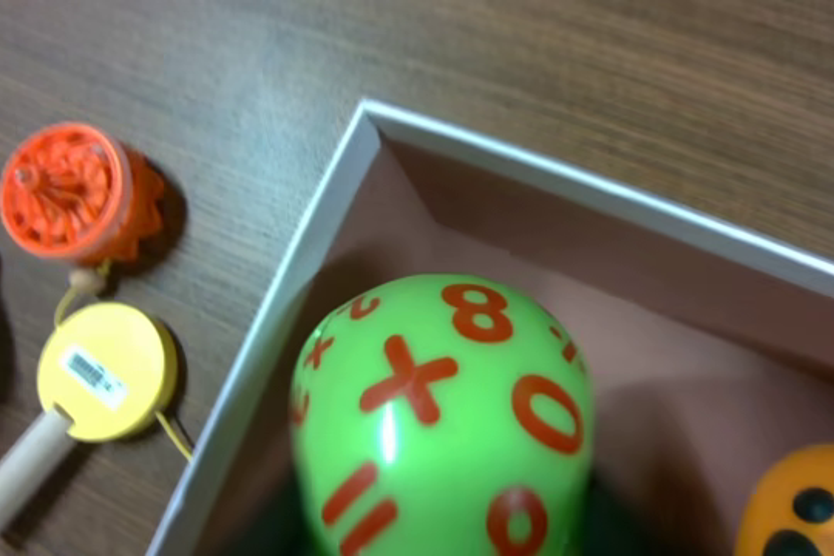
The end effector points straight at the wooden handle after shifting 15.5 cm to the left and 6.5 cm down.
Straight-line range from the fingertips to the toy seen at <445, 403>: 3.5 cm.
